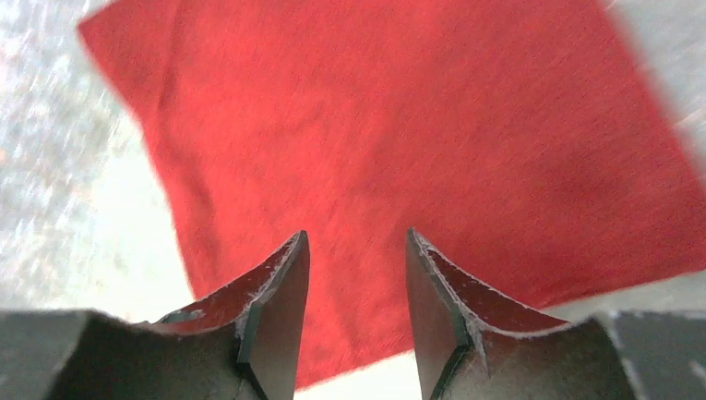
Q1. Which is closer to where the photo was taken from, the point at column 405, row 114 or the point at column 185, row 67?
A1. point at column 405, row 114

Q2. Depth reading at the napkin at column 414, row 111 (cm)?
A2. 19.2

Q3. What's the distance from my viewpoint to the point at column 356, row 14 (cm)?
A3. 20.3

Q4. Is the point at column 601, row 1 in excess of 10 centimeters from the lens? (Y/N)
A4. Y

